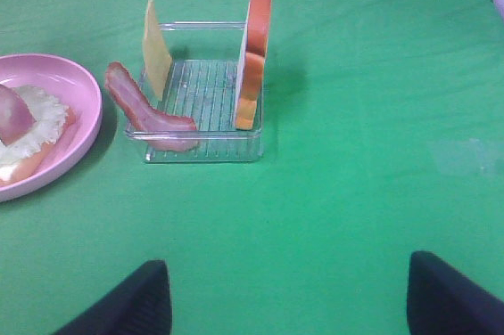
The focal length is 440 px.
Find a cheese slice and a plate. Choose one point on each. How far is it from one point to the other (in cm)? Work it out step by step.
Cheese slice: pixel (157, 58), depth ≈ 51.9 cm
Plate: pixel (64, 79), depth ≈ 52.7 cm
Difference in the image plane ≈ 11.3 cm
Depth difference = 52.7 − 51.9 = 0.8 cm
Distance = √(difference in the image plane² + depth difference²) = √(11.3² + 0.8²) = 11.3 cm
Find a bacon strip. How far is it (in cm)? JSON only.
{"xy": [145, 118], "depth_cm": 44.7}
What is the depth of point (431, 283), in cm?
10.4
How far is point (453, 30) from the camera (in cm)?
61.6
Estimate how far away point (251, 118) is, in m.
0.471
